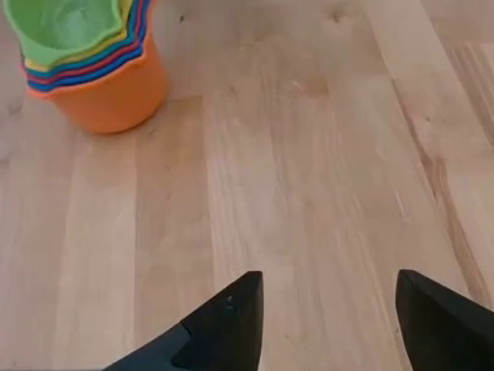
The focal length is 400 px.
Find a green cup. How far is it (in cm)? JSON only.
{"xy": [60, 26], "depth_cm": 24.6}
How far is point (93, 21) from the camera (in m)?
0.24
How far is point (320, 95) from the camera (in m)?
0.29
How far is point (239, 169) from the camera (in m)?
0.27
